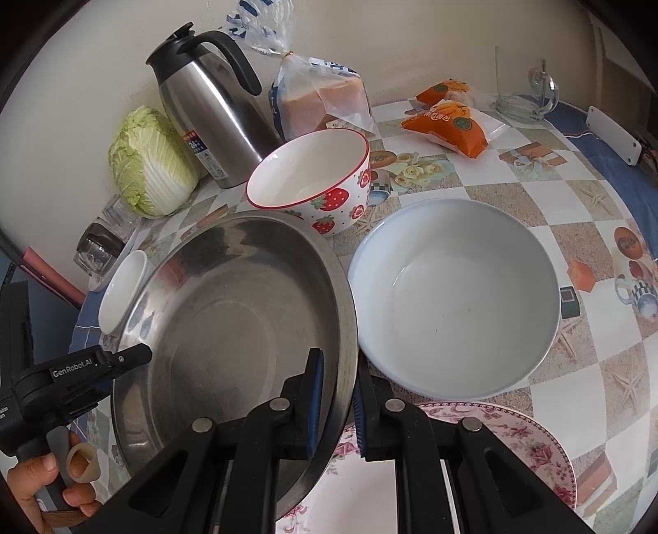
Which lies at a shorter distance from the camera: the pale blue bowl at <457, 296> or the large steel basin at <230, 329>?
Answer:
In the depth comparison of the pale blue bowl at <457, 296> and the large steel basin at <230, 329>, the closer one is the pale blue bowl.
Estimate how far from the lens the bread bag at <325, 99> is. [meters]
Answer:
Measured from the camera, the bread bag at <325, 99> is 0.228m away.
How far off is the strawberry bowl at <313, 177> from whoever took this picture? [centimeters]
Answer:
The strawberry bowl at <313, 177> is at a depth of 25.7cm.
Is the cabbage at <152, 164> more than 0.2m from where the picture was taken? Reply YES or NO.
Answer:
YES.
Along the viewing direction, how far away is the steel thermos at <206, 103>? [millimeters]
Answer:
Along the camera's viewing axis, the steel thermos at <206, 103> is 236mm out.
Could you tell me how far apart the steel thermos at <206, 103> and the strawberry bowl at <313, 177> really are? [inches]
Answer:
Between the steel thermos at <206, 103> and the strawberry bowl at <313, 177>, the distance is 7.7in.
